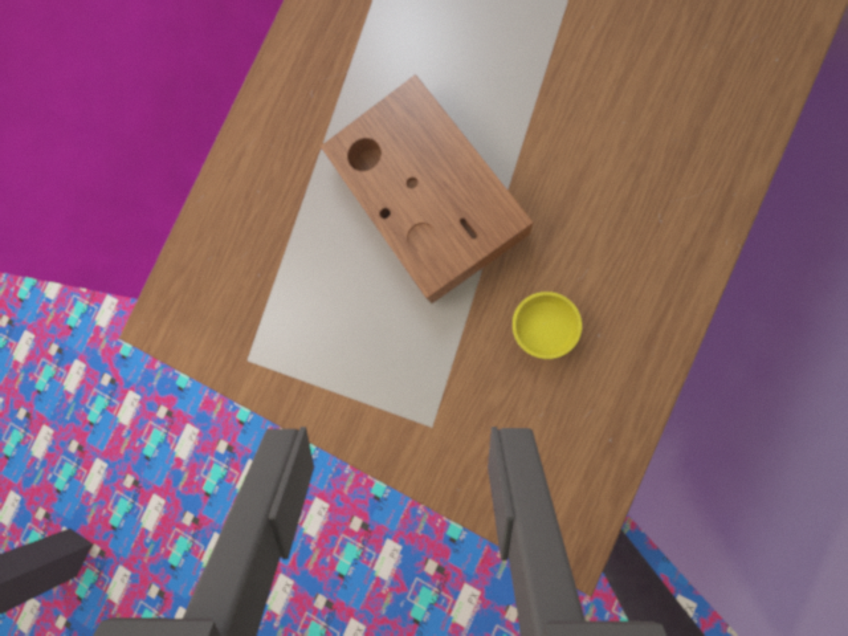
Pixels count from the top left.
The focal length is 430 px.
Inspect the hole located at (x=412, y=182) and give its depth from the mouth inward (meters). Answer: 0.007 m
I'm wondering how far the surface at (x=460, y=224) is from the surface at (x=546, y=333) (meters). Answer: 0.133 m
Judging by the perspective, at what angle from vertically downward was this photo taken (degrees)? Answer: 12 degrees
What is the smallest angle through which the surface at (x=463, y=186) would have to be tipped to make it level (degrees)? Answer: 0 degrees
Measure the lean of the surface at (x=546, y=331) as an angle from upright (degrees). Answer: 90 degrees
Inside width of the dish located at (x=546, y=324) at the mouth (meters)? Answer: 0.057 m
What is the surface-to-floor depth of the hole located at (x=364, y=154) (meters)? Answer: 0.023 m
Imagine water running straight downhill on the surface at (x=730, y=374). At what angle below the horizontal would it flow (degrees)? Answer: 90 degrees
